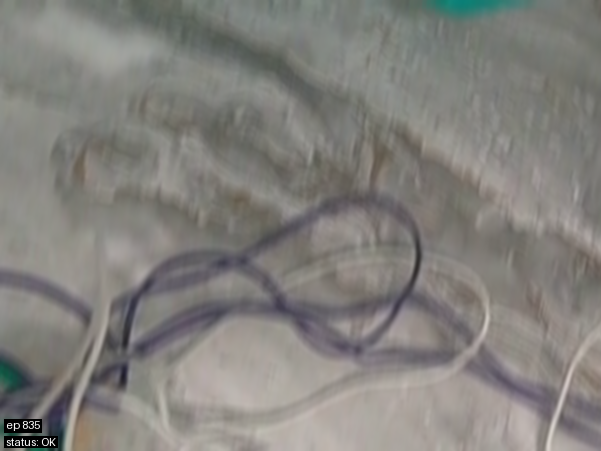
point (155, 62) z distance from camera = 25.2 cm
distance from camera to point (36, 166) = 23.3 cm
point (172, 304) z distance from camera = 23.9 cm
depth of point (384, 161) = 27.3 cm
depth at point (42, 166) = 23.4 cm
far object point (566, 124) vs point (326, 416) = point (566, 124)
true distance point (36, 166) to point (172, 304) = 5.2 cm
